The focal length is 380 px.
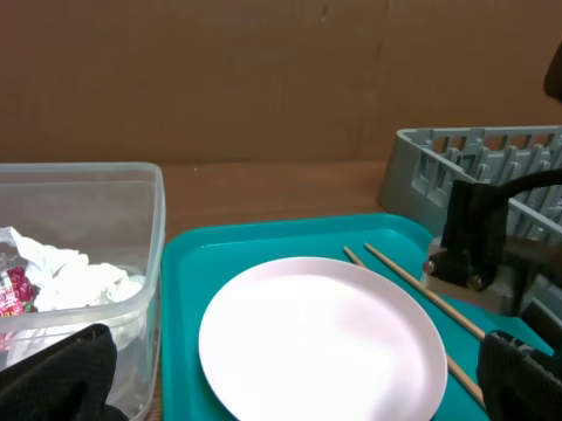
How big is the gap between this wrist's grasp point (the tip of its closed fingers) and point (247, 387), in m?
0.193

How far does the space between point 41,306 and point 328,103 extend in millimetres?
482

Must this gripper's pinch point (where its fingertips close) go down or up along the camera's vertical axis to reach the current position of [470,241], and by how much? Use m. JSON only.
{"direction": "up", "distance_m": 0.021}

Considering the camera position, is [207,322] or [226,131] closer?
[207,322]

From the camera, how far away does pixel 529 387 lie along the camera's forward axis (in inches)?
2.88

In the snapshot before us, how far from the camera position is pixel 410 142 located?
474mm

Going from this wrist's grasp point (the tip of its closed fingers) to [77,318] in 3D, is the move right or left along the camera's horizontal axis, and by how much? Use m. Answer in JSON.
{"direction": "left", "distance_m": 0.101}

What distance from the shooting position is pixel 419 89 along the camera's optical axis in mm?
633

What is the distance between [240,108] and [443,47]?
0.343 m

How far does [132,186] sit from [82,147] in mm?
292

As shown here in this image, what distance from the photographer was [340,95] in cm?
60.9

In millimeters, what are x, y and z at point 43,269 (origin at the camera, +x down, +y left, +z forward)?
(44, 176, 289)

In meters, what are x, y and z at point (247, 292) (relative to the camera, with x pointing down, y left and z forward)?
(0.072, 0.029, 0.334)

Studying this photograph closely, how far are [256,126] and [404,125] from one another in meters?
0.262

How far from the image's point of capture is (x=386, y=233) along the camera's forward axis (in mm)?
462

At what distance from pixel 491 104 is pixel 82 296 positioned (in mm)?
710

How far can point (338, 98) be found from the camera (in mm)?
611

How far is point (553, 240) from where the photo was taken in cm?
31.2

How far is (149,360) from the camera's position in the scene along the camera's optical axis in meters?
0.244

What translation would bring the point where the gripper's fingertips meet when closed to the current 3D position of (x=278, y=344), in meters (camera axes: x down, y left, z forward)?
(0.072, 0.006, 0.205)

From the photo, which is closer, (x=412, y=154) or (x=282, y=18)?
(x=412, y=154)

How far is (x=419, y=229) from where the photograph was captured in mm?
448

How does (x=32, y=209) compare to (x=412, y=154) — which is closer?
(x=32, y=209)

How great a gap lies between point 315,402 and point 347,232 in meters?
0.232

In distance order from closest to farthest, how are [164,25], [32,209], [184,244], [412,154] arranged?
[32,209] < [184,244] < [412,154] < [164,25]

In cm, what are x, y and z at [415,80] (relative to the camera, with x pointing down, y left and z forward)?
(-21.8, -22.4, 62.2)

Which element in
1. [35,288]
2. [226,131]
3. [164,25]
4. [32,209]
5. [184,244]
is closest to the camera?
[35,288]
